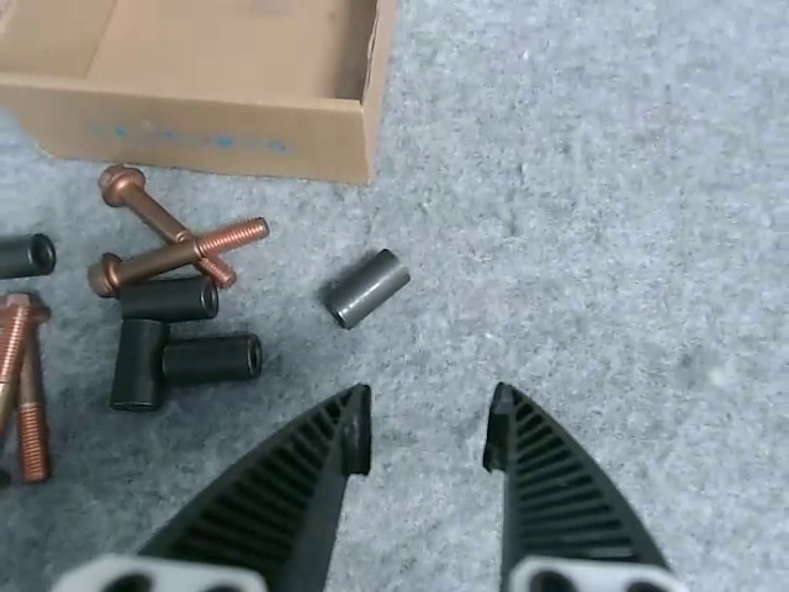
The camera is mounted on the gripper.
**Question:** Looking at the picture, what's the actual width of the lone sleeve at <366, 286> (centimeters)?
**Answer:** 1.7 centimeters

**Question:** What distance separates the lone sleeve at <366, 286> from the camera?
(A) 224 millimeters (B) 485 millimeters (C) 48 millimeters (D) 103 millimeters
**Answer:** (A) 224 millimeters

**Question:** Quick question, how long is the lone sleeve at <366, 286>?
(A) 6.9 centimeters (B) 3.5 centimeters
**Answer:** (B) 3.5 centimeters

